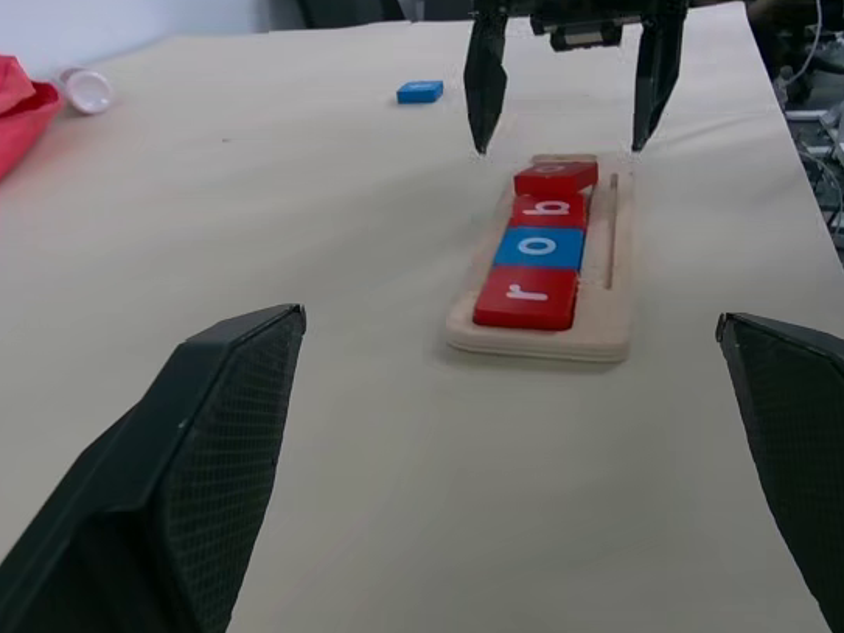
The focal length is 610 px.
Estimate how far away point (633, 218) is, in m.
0.254
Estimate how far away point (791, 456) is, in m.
0.080
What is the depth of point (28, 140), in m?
0.408
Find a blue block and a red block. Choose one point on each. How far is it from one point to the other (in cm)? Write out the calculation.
Blue block: at (527, 248), depth ≈ 23.3 cm
Red block: at (521, 296), depth ≈ 20.5 cm
Difference across the image ≈ 1.9 cm
Depth difference = 23.3 − 20.5 = 2.8 cm
Distance = √(difference across the image² + depth difference²) = √(1.9² + 2.8²) = 3.4 cm
